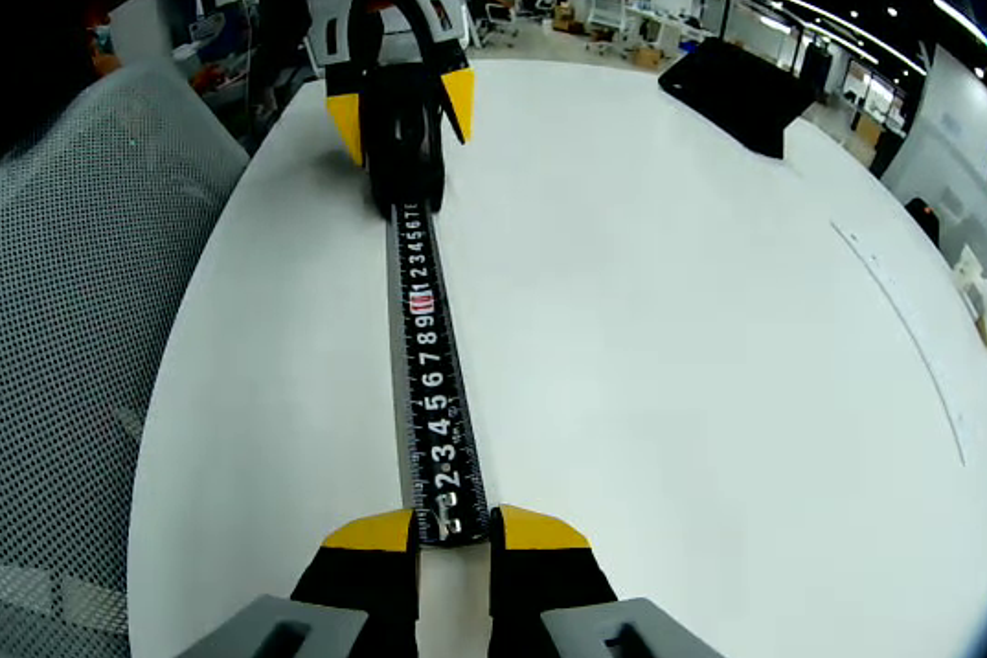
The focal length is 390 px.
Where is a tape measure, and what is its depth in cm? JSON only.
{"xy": [449, 502], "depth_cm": 11.9}
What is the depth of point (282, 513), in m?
0.124
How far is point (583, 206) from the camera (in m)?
0.241
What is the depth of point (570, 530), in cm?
8.8
